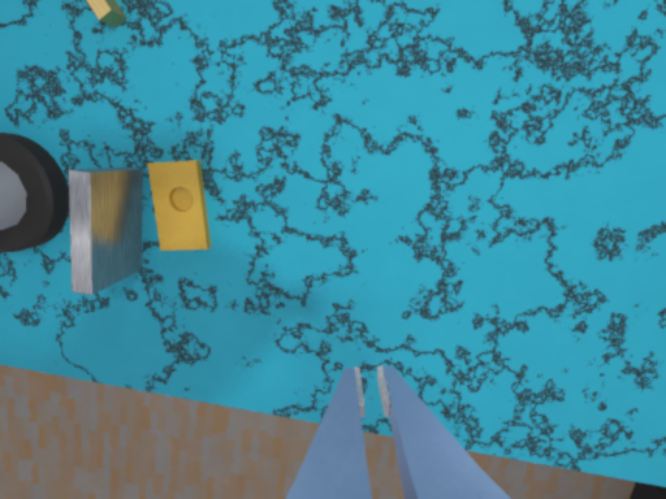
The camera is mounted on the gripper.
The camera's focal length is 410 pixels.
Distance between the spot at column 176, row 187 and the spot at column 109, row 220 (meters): 0.051
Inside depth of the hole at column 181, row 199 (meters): 0.006
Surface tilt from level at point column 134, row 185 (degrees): 90
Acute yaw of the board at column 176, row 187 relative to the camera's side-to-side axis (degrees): 87
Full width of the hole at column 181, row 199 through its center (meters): 0.019
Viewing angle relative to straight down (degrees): 14
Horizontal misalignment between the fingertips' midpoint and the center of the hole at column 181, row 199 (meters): 0.142
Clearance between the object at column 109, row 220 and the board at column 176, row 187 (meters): 0.008
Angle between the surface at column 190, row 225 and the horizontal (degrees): 0
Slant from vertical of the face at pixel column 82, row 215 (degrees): 89
